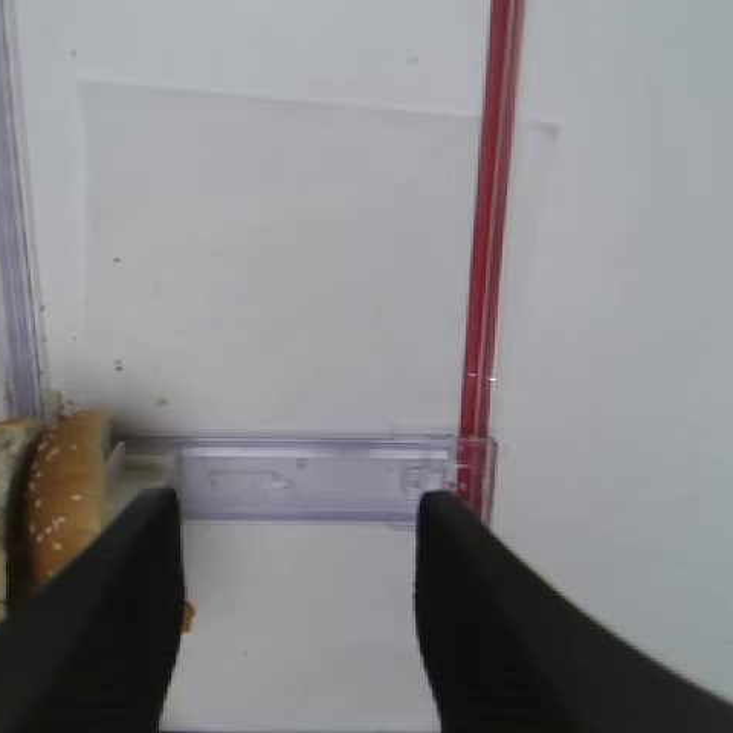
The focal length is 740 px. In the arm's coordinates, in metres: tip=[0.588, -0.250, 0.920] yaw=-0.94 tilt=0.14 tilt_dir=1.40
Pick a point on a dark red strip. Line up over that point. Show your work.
Dark red strip: at (484, 266)
Where the gripper would land: (337, 318)
Error right in the image ≈ 0.051 m
Error up in the image ≈ 0.020 m
Image right, in the arm's axes = (cos(yaw), sin(yaw)) = (cos(-0.94), sin(-0.94)) = (0.590, -0.808)
Image up, in the arm's axes = (-sin(yaw), cos(yaw)) = (0.808, 0.590)
Move = error right × image right + error up × image up = 0.051 × (0.590, -0.808) + 0.020 × (0.808, 0.590) = (0.046, -0.029) m
New position = tip + move = (0.588, -0.250) + (0.046, -0.029) = (0.634, -0.279) m
Distance to move = √(0.046² + (-0.029)²) = 0.054 m
Already lined up (within 0.02 m)? 0.054 ≥ 0.02, so no
